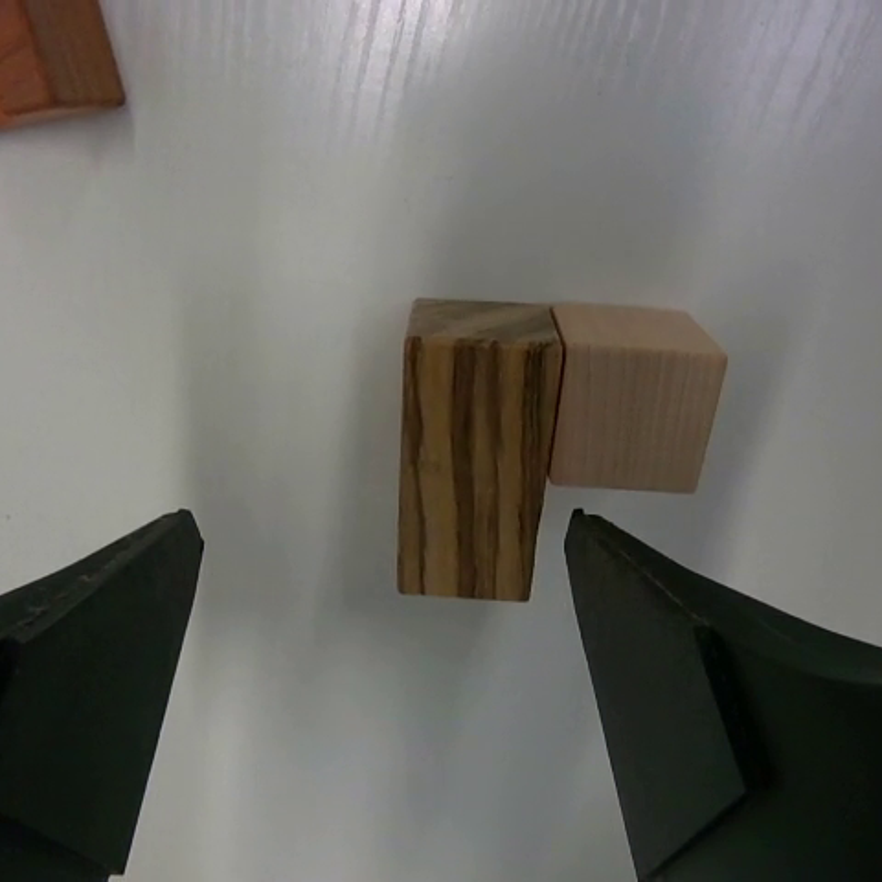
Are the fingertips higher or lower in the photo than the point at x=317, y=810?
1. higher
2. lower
1. higher
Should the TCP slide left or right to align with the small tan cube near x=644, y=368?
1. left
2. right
2. right
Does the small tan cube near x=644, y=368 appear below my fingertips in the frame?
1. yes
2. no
2. no
